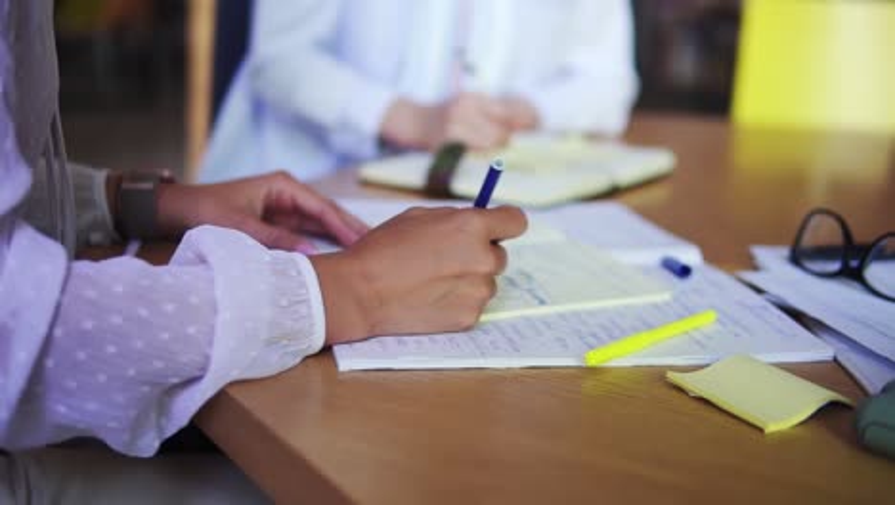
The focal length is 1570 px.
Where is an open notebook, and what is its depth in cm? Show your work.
Location: (599, 322)
Endpoints: (335, 349), (825, 345)
Size in the image = √((825 − 335)² + (349 − 345)²) = 490 px
True size ≈ 28.9 cm
Distance = focal length × true size / size in the image = 1570 × 28.9 / 490 = 92.6 cm
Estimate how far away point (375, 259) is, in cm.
88.7
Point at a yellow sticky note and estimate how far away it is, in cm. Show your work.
Location: (756, 393)
Endpoints: (666, 373), (851, 404)
Size in the image = √((851 − 666)² + (404 − 373)²) = 188 px
True size ≈ 10.0 cm
Distance = focal length × true size / size in the image = 1570 × 10.0 / 188 = 83.5 cm
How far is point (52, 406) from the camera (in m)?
0.82
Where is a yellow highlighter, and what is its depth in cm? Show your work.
Location: (647, 337)
Endpoints: (586, 360), (716, 312)
Size in the image = √((716 − 586)² + (360 − 312)²) = 139 px
True size ≈ 7.9 cm
Distance = focal length × true size / size in the image = 1570 × 7.9 / 139 = 89.2 cm
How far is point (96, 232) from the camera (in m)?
1.07
